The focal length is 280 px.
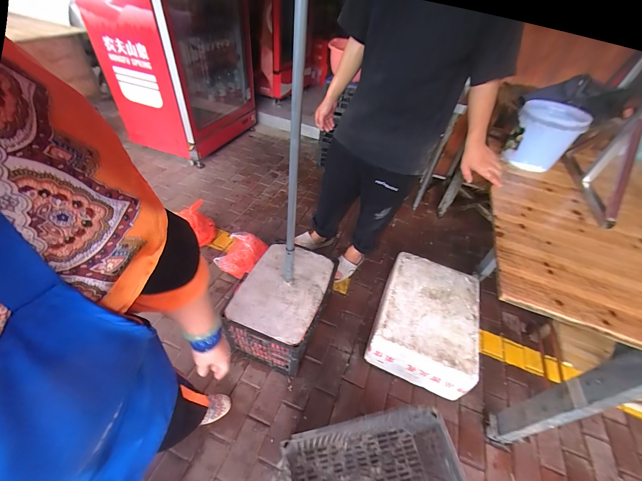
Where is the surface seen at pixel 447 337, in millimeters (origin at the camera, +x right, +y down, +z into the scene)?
(531, 410, 1156)

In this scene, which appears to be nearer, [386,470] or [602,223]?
[602,223]

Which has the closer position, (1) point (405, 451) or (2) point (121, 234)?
(2) point (121, 234)

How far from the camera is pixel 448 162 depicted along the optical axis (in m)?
2.249

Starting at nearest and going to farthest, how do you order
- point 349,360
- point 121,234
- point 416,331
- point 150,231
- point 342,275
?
1. point 121,234
2. point 150,231
3. point 416,331
4. point 349,360
5. point 342,275

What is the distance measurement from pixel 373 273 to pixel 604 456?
1.207m

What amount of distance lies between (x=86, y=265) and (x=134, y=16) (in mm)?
2204

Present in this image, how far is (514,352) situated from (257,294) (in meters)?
1.273

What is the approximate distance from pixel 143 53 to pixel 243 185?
103.8 centimetres

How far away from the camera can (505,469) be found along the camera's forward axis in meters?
1.067

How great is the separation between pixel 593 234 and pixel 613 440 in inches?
43.02

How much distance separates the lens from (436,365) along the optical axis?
1.088 m

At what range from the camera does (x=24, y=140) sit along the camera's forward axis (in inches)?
5.25

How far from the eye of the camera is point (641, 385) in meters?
0.610

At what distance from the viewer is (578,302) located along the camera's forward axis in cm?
57.9

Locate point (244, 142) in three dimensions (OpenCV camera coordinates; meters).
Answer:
(-0.751, -0.971, 2.719)

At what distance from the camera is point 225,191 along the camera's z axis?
2175 mm

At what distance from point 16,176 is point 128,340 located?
0.488 feet

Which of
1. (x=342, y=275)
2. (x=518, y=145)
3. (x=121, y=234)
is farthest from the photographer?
(x=342, y=275)

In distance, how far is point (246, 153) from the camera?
2.546m

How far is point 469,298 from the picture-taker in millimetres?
1290

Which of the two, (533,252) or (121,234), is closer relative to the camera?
(121,234)

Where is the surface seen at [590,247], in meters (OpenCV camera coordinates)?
(0.687, 0.018, 0.702)
